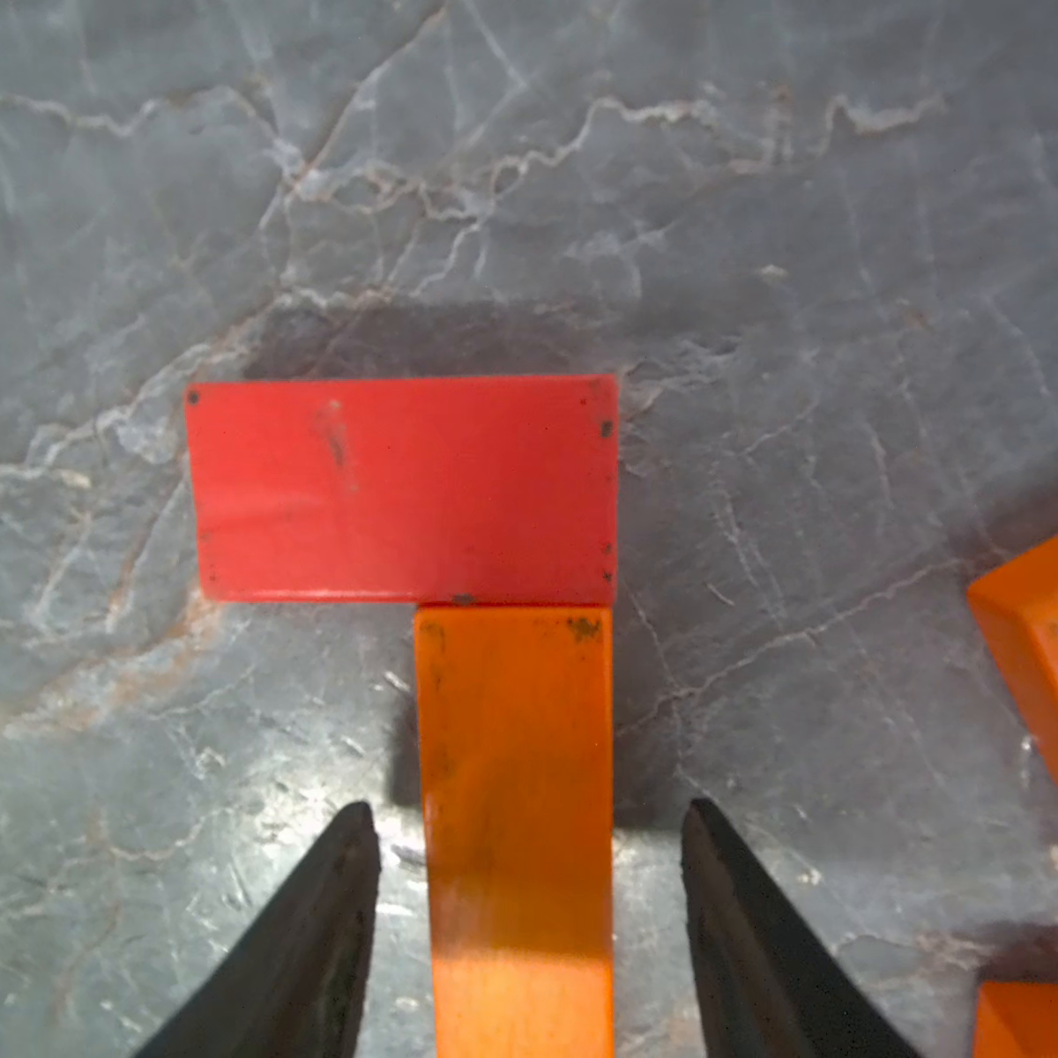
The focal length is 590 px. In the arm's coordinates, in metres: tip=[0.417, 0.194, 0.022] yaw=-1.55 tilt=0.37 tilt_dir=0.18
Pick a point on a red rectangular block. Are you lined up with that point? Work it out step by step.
Red rectangular block: at (404, 492)
Going straight down, the gripper lands at: (535, 850)
Offset right in the image ≈ -0.019 m
Offset up in the image ≈ 0.053 m
Image right, in the arm's axes = (cos(yaw), sin(yaw)) = (cos(-1.55), sin(-1.55)) = (0.021, -1.000)
Image up, in the arm's axes = (-sin(yaw), cos(yaw)) = (1.000, 0.021)
Move = offset right × image right + offset up × image up = -0.019 × (0.021, -1.000) + 0.053 × (1.000, 0.021) = (0.053, 0.020) m
Goal = tip + move = (0.417, 0.194) + (0.053, 0.020) = (0.470, 0.214) m
Distance to move = √(0.053² + 0.020²) = 0.057 m
Lined up (within 0.02 m)? 0.057 ≥ 0.02, so no
